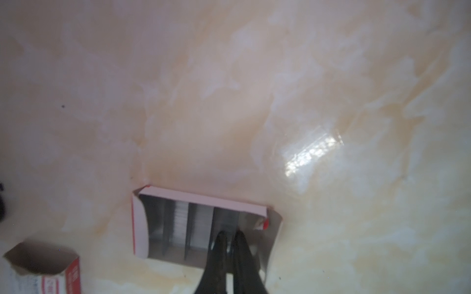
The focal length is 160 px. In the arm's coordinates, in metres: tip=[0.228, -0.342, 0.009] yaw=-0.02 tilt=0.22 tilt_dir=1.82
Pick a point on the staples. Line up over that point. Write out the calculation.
Staples: at (181, 223)
Where the gripper would land: (228, 237)
Error right in the picture ≈ -0.027 m
Error up in the picture ≈ 0.008 m
Picture right, in the arm's axes = (cos(yaw), sin(yaw)) = (cos(-0.02), sin(-0.02)) = (1.000, -0.020)
Picture up, in the arm's axes = (-sin(yaw), cos(yaw)) = (0.020, 1.000)
Move = error right * picture right + error up * picture up = -0.027 * (1.000, -0.020) + 0.008 * (0.020, 1.000) = (-0.027, 0.009) m
New position = tip + move = (0.228, -0.342) + (-0.027, 0.009) = (0.201, -0.333) m
Distance to move = sqrt((-0.027)^2 + 0.009^2) = 0.028 m
Lined up already (within 0.02 m)? 0.028 >= 0.02, so no
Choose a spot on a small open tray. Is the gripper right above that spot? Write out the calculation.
Small open tray: at (204, 202)
Where the gripper would land: (228, 237)
Error right in the picture ≈ -0.013 m
Error up in the picture ≈ 0.024 m
Picture right, in the arm's axes = (cos(yaw), sin(yaw)) = (cos(-0.02), sin(-0.02)) = (1.000, -0.020)
Picture up, in the arm's axes = (-sin(yaw), cos(yaw)) = (0.020, 1.000)
Move = error right * picture right + error up * picture up = -0.013 * (1.000, -0.020) + 0.024 * (0.020, 1.000) = (-0.013, 0.024) m
New position = tip + move = (0.228, -0.342) + (-0.013, 0.024) = (0.215, -0.318) m
Distance to move = sqrt((-0.013)^2 + 0.024^2) = 0.027 m
Lined up (within 0.02 m)? 0.027 >= 0.02, so no
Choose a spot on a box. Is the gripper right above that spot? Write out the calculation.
Box: at (41, 276)
Where the gripper would land: (228, 237)
Error right in the picture ≈ -0.114 m
Error up in the picture ≈ -0.024 m
Picture right, in the arm's axes = (cos(yaw), sin(yaw)) = (cos(-0.02), sin(-0.02)) = (1.000, -0.020)
Picture up, in the arm's axes = (-sin(yaw), cos(yaw)) = (0.020, 1.000)
Move = error right * picture right + error up * picture up = -0.114 * (1.000, -0.020) + (-0.024) * (0.020, 1.000) = (-0.114, -0.022) m
New position = tip + move = (0.228, -0.342) + (-0.114, -0.022) = (0.114, -0.364) m
Distance to move = sqrt((-0.114)^2 + (-0.022)^2) = 0.116 m
Lined up (within 0.02 m)? 0.116 >= 0.02, so no
